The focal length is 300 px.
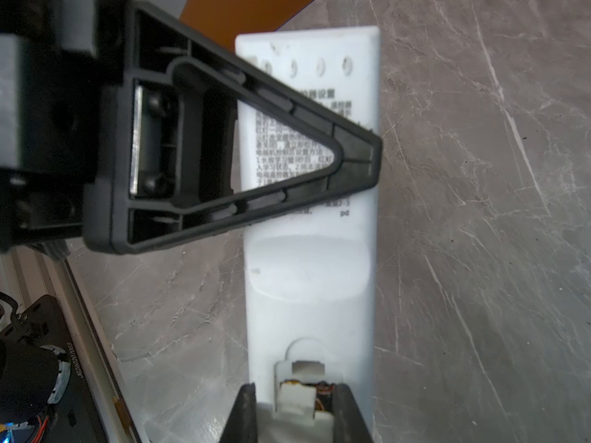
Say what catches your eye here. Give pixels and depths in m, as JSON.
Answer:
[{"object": "copper-coloured glint", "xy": [323, 392], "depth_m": 0.088}]

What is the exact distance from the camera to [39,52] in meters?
0.070

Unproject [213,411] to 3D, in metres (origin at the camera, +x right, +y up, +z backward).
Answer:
(-0.071, -0.154, -0.256)

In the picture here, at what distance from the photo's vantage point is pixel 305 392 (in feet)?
0.283

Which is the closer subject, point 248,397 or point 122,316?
point 248,397

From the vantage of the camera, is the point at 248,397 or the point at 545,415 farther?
the point at 545,415

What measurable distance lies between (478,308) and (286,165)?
8.88 inches

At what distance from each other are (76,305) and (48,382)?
8.8 cm

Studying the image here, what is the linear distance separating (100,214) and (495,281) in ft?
0.925

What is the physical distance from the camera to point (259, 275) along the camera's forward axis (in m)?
0.107

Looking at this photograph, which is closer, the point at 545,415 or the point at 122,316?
the point at 545,415

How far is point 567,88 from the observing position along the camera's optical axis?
32.6 centimetres

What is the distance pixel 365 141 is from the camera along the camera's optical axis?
0.304ft

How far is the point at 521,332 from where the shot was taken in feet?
0.738

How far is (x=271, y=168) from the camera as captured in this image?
0.101m

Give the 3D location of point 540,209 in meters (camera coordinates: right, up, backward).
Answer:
(0.225, 0.010, -0.268)

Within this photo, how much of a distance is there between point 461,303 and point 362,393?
18.3 cm

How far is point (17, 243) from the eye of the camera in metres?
0.077
